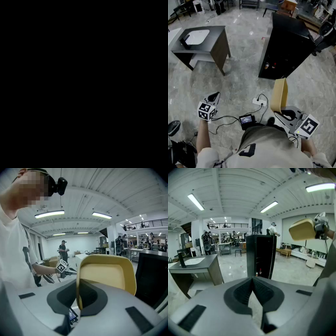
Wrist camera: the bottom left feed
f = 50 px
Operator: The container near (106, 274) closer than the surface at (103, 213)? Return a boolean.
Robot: True
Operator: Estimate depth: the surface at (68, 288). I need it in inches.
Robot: 2.7 inches.
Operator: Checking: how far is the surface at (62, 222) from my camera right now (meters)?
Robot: 2.965 meters.
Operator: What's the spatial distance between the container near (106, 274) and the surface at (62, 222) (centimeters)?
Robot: 384.1 centimeters.
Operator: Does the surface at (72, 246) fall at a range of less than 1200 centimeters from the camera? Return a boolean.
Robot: True
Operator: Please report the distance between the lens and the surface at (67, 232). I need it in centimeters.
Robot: 456.4 centimeters.
